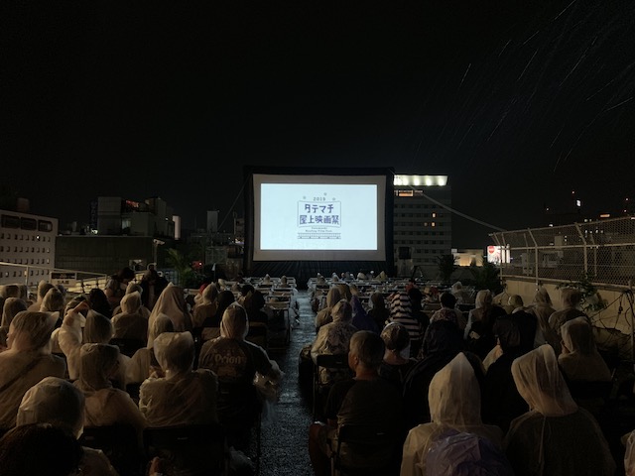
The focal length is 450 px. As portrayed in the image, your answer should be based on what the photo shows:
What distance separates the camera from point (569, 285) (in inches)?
300

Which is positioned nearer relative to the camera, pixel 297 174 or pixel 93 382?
pixel 93 382

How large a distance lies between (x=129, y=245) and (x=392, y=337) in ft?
116

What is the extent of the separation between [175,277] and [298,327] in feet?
25.4

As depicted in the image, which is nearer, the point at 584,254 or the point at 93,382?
the point at 93,382

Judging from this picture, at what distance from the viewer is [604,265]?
7.01 meters

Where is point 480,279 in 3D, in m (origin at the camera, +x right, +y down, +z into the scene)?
(4.51, 1.14, 12.34)

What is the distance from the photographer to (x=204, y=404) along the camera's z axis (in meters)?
2.29

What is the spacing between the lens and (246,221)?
50.6 feet

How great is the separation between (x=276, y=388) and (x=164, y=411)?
115 cm

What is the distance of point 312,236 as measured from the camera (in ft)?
46.3

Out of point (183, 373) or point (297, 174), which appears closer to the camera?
point (183, 373)

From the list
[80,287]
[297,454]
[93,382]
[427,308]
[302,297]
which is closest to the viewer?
[93,382]

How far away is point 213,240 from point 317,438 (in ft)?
156

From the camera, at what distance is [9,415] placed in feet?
7.61

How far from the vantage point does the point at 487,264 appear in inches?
486

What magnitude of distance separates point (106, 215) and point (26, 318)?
1873 inches

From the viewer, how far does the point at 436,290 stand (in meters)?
8.95

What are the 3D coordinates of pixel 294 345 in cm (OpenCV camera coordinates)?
(-38, 173, 718)

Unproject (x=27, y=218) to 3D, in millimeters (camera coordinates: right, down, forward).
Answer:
(-26921, -1795, 41406)

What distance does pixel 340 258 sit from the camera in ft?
47.5

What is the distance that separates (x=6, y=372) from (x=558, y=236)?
28.8 ft

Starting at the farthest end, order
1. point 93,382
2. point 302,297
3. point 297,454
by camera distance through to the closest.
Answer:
point 302,297 > point 297,454 > point 93,382
